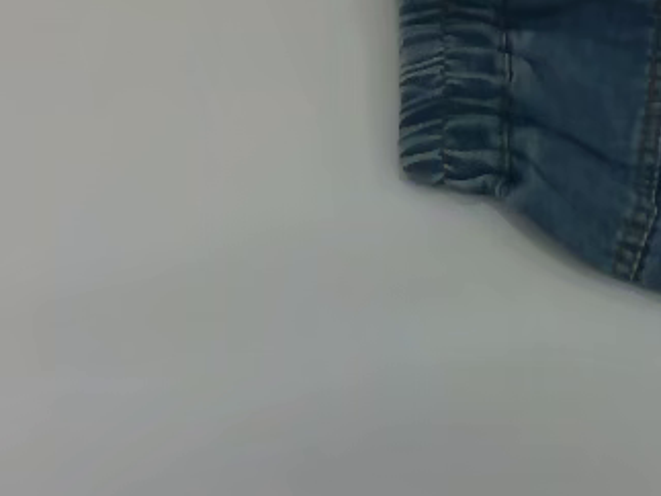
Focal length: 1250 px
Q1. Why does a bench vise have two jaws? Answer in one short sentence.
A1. The two jaws squeeze a workpiece between them so it stays still while someone works on it.

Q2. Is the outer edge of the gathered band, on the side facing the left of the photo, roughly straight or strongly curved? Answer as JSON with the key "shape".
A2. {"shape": "roughly straight"}

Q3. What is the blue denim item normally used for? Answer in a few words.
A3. Wearing as clothing

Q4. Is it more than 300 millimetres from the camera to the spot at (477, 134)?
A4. Yes

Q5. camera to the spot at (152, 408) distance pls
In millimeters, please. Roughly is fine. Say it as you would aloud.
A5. Four hundred twenty-one millimetres

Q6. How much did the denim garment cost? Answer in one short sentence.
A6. I can't tell the garment's price from the photo.

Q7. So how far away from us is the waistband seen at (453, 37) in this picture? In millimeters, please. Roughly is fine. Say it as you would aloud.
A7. Four hundred fifty-six millimetres

